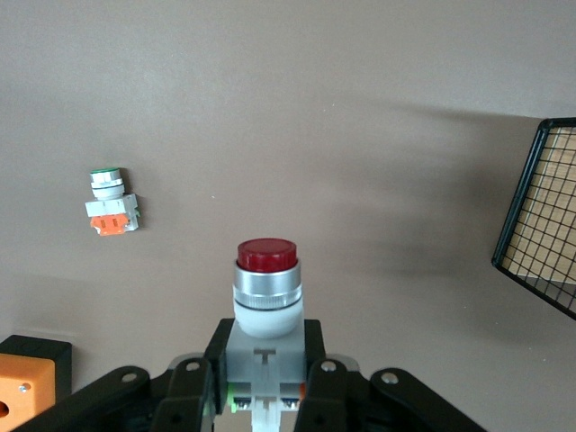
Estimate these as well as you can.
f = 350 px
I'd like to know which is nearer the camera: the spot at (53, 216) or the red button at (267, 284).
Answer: the red button at (267, 284)
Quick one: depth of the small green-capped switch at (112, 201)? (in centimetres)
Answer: approximately 32.9 cm
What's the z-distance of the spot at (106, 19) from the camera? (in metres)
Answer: approximately 0.313 m
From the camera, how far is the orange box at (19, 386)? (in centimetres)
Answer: approximately 34.1 cm
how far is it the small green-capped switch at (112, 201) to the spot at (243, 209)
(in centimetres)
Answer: approximately 12.5 cm
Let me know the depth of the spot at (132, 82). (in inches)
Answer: approximately 12.9 in
